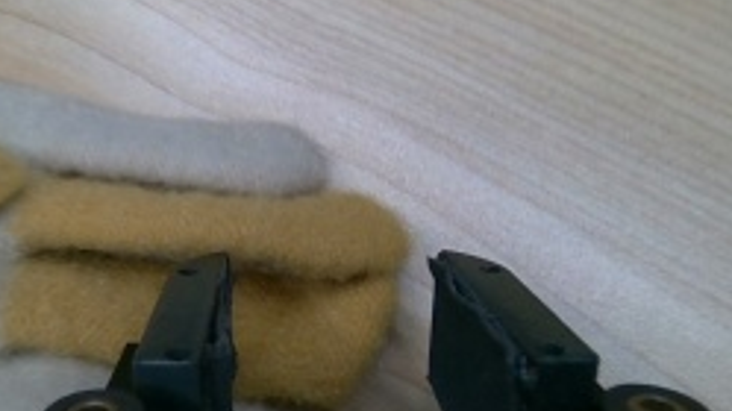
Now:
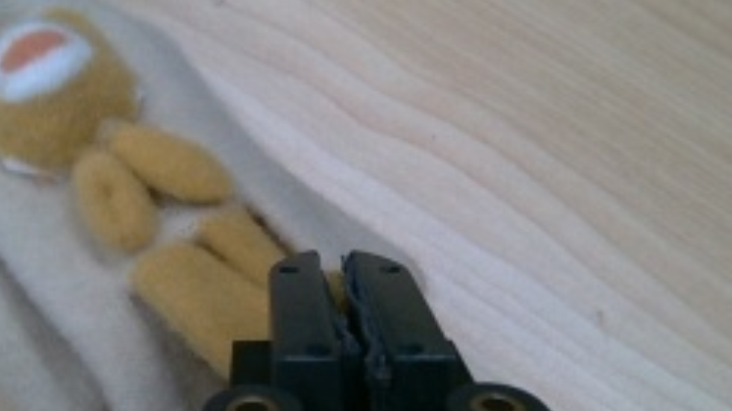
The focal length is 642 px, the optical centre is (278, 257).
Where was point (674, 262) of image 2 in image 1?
[716, 355]
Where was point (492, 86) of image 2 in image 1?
[380, 69]
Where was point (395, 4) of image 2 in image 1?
out of view
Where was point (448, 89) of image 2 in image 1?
[306, 85]
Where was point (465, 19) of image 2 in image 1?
out of view
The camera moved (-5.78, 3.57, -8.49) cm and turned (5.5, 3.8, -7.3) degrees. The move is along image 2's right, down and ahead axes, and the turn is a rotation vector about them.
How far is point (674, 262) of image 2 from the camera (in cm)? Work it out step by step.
Same point in image 1: (716, 355)
Lens distortion: small
With the camera's turn undone = (716, 355) rotated by (-5.5, -3.8, 7.3) degrees = (646, 465)
Disparity in y = 465 − 262 = 203 px
Pixels from centre = 465 − 257 = 208 px
Depth = (focal length × move down − pixels from centre × move ahead) ÷ disparity = (642 × 3.57 − 208 × (-8.49)) ÷ 203 = (2291.94 − (-1765.92)) ÷ 203 = 4057.86 ÷ 203 = 20.0 cm
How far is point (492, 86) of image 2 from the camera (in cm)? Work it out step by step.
Same point in image 1: (380, 69)
Lens distortion: small
With the camera's turn undone = (380, 69) rotated by (-5.5, -3.8, 7.3) degrees = (353, 147)
Disparity in x = 353 − 492 = -139 px
Pixels from centre = 353 − 278 = 75 px
Depth = (focal length × move right − pixels from centre × move ahead) ÷ disparity = (642 × (-5.78) − 75 × (-8.49)) ÷ (-139) = (-3710.76 − (-636.75)) ÷ (-139) = -3074.01 ÷ (-139) = 22.1 cm
